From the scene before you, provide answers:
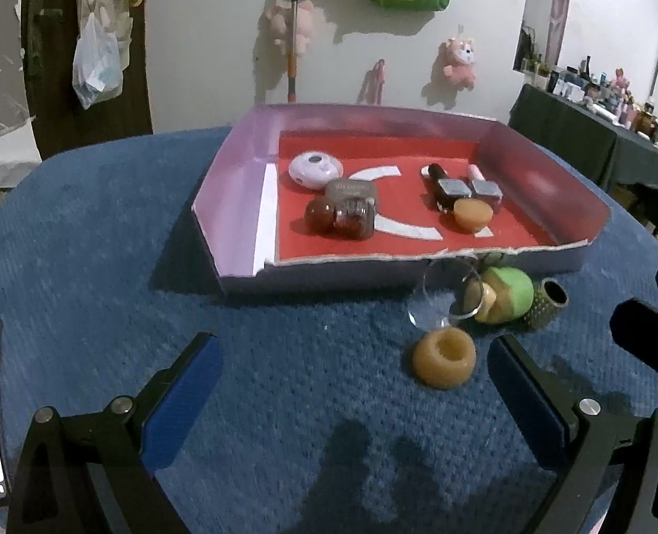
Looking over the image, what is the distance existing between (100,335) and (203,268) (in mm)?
92

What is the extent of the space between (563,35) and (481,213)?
1741 mm

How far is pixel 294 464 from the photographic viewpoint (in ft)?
0.433

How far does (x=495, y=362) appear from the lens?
9.8cm

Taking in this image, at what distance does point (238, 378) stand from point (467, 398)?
0.126 meters

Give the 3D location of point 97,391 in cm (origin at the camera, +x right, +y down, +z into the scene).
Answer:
(-13.7, 7.5, 14.4)

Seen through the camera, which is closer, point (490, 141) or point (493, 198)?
point (493, 198)

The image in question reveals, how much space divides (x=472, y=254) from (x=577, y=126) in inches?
52.23

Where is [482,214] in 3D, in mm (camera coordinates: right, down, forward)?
(137, -46, 264)

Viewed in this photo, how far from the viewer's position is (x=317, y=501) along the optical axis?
11.8cm

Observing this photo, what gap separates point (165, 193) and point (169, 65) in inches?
49.99

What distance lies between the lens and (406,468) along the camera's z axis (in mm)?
131

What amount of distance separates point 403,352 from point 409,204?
16.8cm

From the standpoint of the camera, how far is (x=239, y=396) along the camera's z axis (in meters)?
0.157

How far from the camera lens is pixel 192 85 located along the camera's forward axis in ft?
3.909

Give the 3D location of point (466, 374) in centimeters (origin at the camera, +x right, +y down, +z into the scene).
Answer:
(7.4, 6.0, 15.9)

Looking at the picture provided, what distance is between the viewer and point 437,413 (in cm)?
15.3

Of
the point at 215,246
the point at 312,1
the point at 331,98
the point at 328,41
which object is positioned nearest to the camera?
the point at 215,246

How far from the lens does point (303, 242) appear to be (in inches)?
9.86

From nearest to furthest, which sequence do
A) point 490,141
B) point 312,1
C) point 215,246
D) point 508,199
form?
point 215,246
point 508,199
point 490,141
point 312,1

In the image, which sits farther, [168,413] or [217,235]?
[217,235]

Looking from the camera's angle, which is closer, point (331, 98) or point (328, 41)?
point (328, 41)

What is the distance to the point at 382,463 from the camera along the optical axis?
13.3 cm
